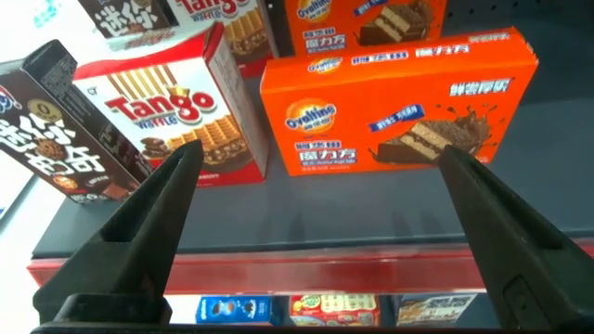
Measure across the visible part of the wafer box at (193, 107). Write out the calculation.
Real size ~ 9.9 cm
Edges: (125, 133), (244, 89)
Size in the image = sqrt((244 - 125)**2 + (133 - 89)**2) = 127 px
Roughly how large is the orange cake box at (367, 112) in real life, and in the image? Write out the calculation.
Real size ~ 17.0 cm
Edges: (272, 125), (524, 91)
Size in the image = sqrt((524 - 272)**2 + (125 - 91)**2) = 254 px
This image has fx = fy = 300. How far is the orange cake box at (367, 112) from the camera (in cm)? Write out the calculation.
Distance = focal length * real size / size in the image = 300 * 17.0 / 254 = 20.1 cm
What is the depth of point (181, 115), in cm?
21.9
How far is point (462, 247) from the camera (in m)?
0.217
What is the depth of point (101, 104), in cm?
21.2
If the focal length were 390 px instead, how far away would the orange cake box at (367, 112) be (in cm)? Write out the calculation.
Distance = focal length * real size / size in the image = 390 * 17.0 / 254 = 26.1 cm
